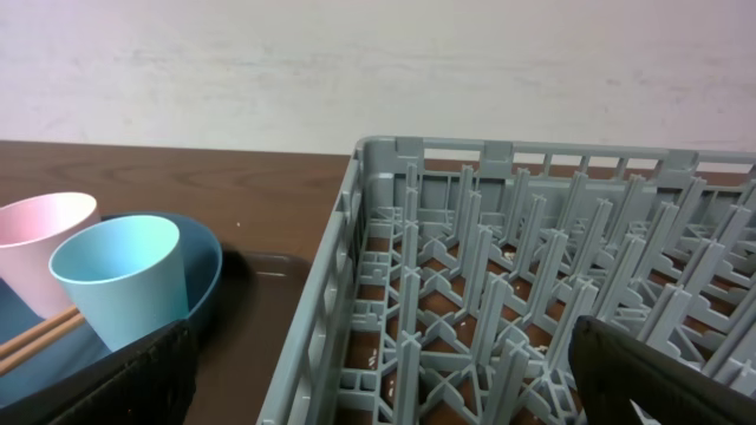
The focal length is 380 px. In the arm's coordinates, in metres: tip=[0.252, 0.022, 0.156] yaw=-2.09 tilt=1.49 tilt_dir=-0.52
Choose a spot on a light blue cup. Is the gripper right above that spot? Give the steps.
Light blue cup: at (116, 265)
Going straight down, the gripper lands: below the picture
Gap right in the picture ≈ -0.195 m
Gap up in the picture ≈ 0.162 m
Picture right, in the arm's axes = (cos(yaw), sin(yaw)) = (cos(-2.09), sin(-2.09)) = (-0.496, -0.868)
Picture up, in the arm's axes = (-sin(yaw), cos(yaw)) = (0.868, -0.496)
Move = gap right × picture right + gap up × picture up = -0.195 × (-0.496, -0.868) + 0.162 × (0.868, -0.496) = (0.237, 0.089) m
Target = tip + move = (0.252, 0.022) + (0.237, 0.089) = (0.489, 0.111) m
Length of the move = √(0.237² + 0.089²) = 0.253 m
Lined up (within 0.02 m)? 0.253 ≥ 0.02, so no
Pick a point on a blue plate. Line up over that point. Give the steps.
Blue plate: at (77, 350)
Going straight down, the gripper lands: below the picture
Gap right in the picture ≈ -0.224 m
Gap up in the picture ≈ 0.129 m
Picture right, in the arm's axes = (cos(yaw), sin(yaw)) = (cos(-2.09), sin(-2.09)) = (-0.496, -0.868)
Picture up, in the arm's axes = (-sin(yaw), cos(yaw)) = (0.868, -0.496)
Move = gap right × picture right + gap up × picture up = -0.224 × (-0.496, -0.868) + 0.129 × (0.868, -0.496) = (0.223, 0.130) m
Target = tip + move = (0.252, 0.022) + (0.223, 0.130) = (0.475, 0.152) m
Length of the move = √(0.223² + 0.130²) = 0.258 m
Lined up to begin with (within 0.02 m)? 0.258 ≥ 0.02, so no
